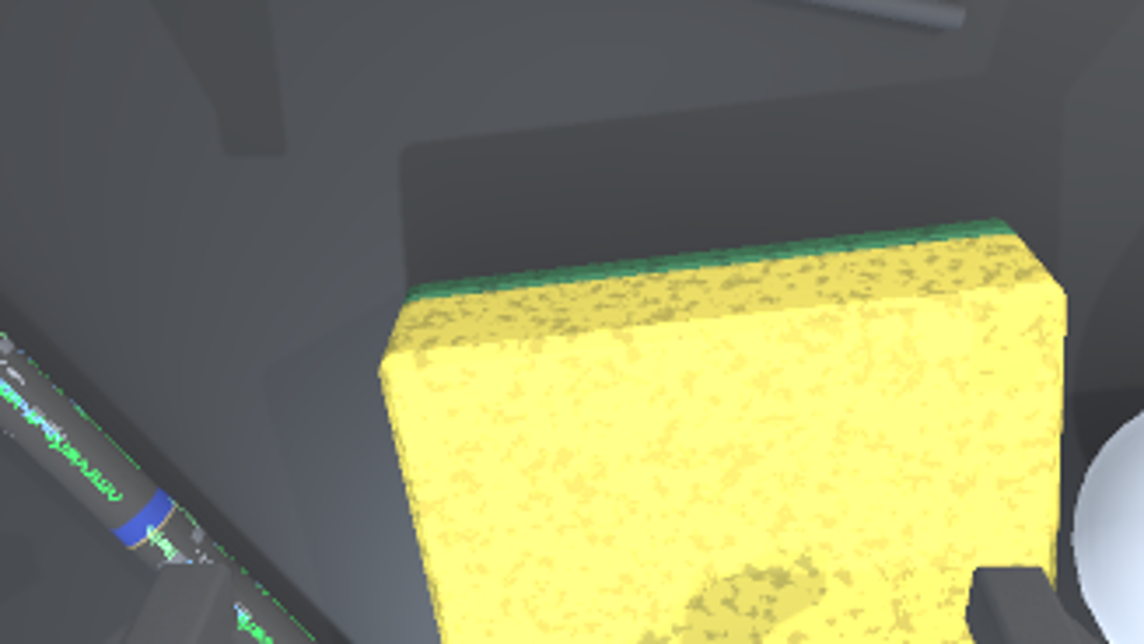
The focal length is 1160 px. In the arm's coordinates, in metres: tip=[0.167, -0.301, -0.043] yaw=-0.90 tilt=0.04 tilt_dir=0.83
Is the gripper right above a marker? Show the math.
Marker: at (131, 502)
Where the gripper would land: (601, 488)
Error right in the image: about -0.091 m
Error up in the image: about -0.018 m
Image right, in the arm's axes = (cos(yaw), sin(yaw)) = (cos(-0.90), sin(-0.90)) = (0.622, -0.783)
Image up, in the arm's axes = (-sin(yaw), cos(yaw)) = (0.783, 0.622)
Move = error right * image right + error up * image up = -0.091 * (0.622, -0.783) + (-0.018) * (0.783, 0.622) = (-0.071, 0.060) m
New position = tip + move = (0.167, -0.301) + (-0.071, 0.060) = (0.096, -0.241) m
Distance to move = sqrt((-0.071)^2 + 0.060^2) = 0.093 m
Lined up (within 0.02 m)? 0.093 >= 0.02, so no
